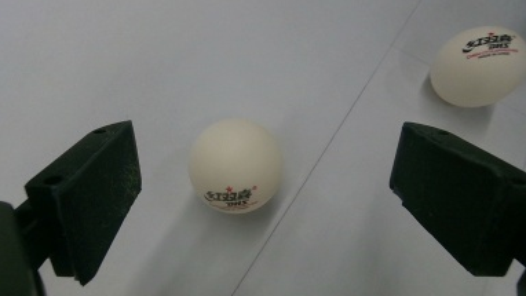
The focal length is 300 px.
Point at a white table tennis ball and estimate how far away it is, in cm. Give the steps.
Position in the image: (481, 66)
Edges: (452, 39), (507, 93)
Apparent span = √((507 − 452)² + (93 − 39)²) = 77 px
Real span ≈ 3.7 cm
Depth = focal length × real span / apparent span = 300 × 3.7 / 77 = 14.4 cm
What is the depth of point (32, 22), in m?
0.175
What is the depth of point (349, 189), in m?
0.146
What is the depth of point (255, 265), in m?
0.129
